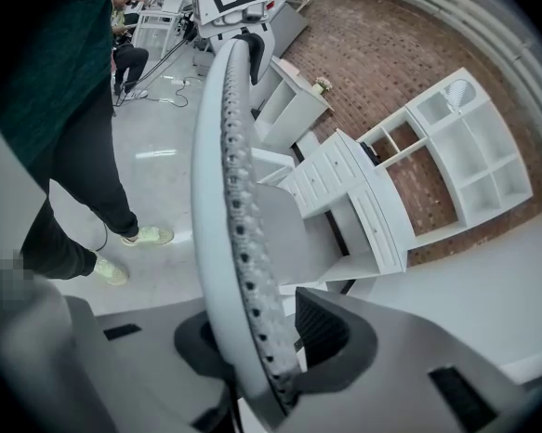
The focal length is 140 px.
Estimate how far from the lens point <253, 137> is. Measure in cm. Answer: I'd estimate 145.9 cm.
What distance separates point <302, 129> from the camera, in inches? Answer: I'd say 58.4 in.
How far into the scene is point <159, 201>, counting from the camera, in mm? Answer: Estimated at 764 mm.
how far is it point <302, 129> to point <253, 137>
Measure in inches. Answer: Just about 23.3 in.
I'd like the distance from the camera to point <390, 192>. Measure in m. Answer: 0.991 m, roughly.
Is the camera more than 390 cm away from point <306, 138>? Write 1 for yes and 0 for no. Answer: 0
